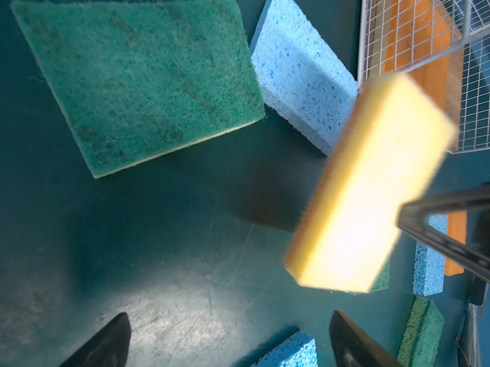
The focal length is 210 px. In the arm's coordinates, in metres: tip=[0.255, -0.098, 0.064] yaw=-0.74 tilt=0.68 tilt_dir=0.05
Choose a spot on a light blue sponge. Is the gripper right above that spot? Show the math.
Light blue sponge: pixel (295, 353)
Going straight down, the gripper lands at: (193, 272)
Error right in the picture ≈ 0.083 m
Error up in the picture ≈ -0.073 m
Picture right, in the arm's axes = (cos(yaw), sin(yaw)) = (cos(-0.74), sin(-0.74)) = (0.738, -0.674)
Picture up, in the arm's axes = (-sin(yaw), cos(yaw)) = (0.674, 0.738)
Move = error right * picture right + error up * picture up = 0.083 * (0.738, -0.674) + (-0.073) * (0.674, 0.738) = (0.012, -0.110) m
New position = tip + move = (0.255, -0.098) + (0.012, -0.110) = (0.267, -0.208) m
Distance to move = sqrt(0.012^2 + (-0.110)^2) = 0.111 m
Lined up (within 0.02 m)? 0.111 >= 0.02, so no
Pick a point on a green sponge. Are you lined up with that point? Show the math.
Green sponge: pixel (148, 69)
Going straight down, the gripper lands at: (193, 272)
Error right in the picture ≈ -0.031 m
Error up in the picture ≈ 0.110 m
Picture right, in the arm's axes = (cos(yaw), sin(yaw)) = (cos(-0.74), sin(-0.74)) = (0.738, -0.674)
Picture up, in the arm's axes = (-sin(yaw), cos(yaw)) = (0.674, 0.738)
Move = error right * picture right + error up * picture up = -0.031 * (0.738, -0.674) + 0.110 * (0.674, 0.738) = (0.051, 0.102) m
New position = tip + move = (0.255, -0.098) + (0.051, 0.102) = (0.306, 0.004) m
Distance to move = sqrt(0.051^2 + 0.102^2) = 0.114 m
Lined up (within 0.02 m)? 0.114 >= 0.02, so no
